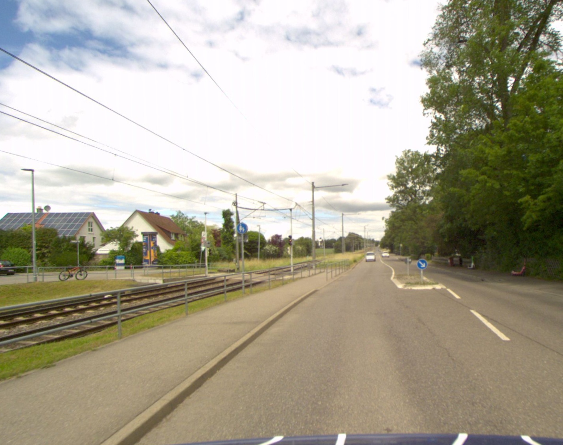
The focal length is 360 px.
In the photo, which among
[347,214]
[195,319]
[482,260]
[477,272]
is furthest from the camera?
[347,214]

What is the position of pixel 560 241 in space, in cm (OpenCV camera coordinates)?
(1281, 77, 1440)

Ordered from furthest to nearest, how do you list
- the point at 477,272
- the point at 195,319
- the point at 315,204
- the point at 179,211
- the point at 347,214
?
the point at 179,211, the point at 347,214, the point at 315,204, the point at 477,272, the point at 195,319

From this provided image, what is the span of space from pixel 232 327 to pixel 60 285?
702 inches

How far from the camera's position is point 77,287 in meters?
22.0

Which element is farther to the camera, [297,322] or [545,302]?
[545,302]

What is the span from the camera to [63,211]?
228ft

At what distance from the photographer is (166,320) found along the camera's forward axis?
32.8ft

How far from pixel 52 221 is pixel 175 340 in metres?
69.8

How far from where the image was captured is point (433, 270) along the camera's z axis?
26.8m

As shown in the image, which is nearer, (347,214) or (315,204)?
(315,204)

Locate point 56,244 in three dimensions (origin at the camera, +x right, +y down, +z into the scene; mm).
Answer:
(-21153, 2398, 39040)

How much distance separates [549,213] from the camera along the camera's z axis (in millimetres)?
13227

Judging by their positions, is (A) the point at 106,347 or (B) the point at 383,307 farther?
(B) the point at 383,307

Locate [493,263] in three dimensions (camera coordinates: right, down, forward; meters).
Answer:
(14.96, 2.82, 22.74)

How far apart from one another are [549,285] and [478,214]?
853 centimetres

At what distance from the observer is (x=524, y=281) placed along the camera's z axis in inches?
637

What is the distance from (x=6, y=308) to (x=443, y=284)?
19059 millimetres

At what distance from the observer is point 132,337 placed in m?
7.71

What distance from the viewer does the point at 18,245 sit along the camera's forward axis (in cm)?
3893

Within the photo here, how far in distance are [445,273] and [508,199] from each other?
745 centimetres

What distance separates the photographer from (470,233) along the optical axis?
2711cm

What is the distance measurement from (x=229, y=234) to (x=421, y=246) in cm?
3047
